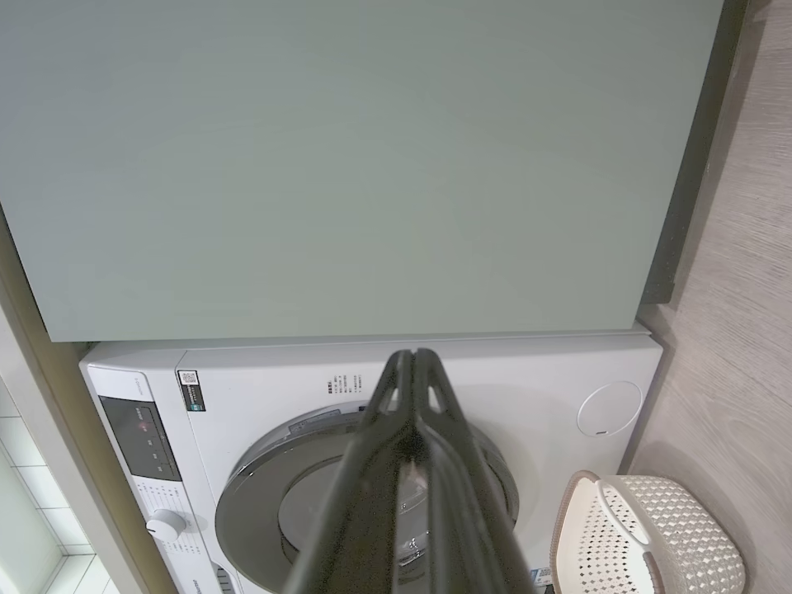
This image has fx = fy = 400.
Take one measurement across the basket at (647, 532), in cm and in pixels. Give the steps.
Actual span ≈ 27.3 cm
Endpoints: (554, 532), (723, 532)
Span in the image = 723 − 554 = 169 px
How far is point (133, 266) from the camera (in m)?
0.476
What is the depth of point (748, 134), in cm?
51.1
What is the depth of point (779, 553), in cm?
47.8
